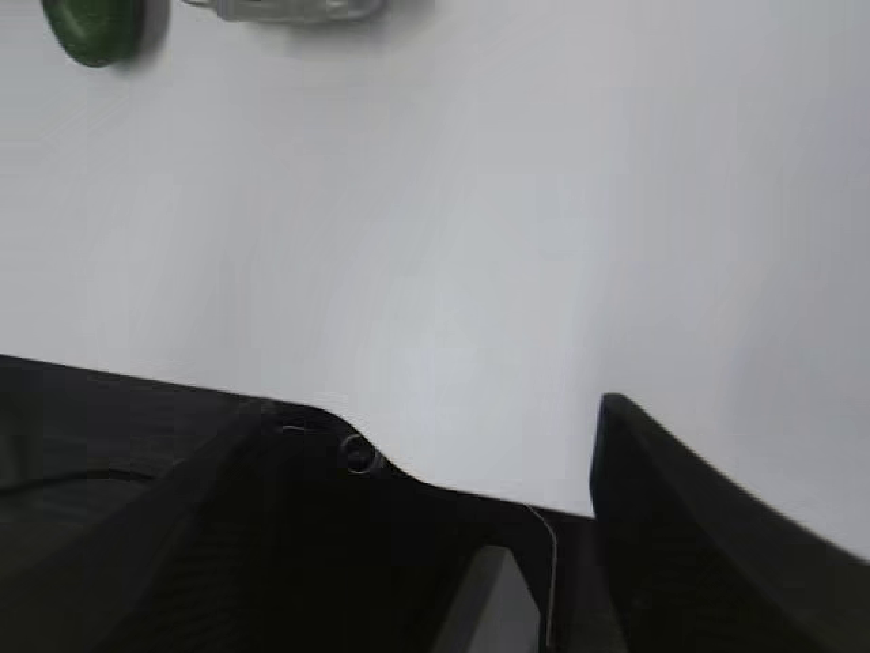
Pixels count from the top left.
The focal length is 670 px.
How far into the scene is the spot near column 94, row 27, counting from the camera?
around 12.4 inches

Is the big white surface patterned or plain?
It's plain, with no obvious pattern on it.

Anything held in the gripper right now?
No, nothing is visible between the dark fingers at the bottom.

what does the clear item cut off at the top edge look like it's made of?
It looks like clear plastic or glass.

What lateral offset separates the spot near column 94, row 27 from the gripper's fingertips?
left: 6.0 inches

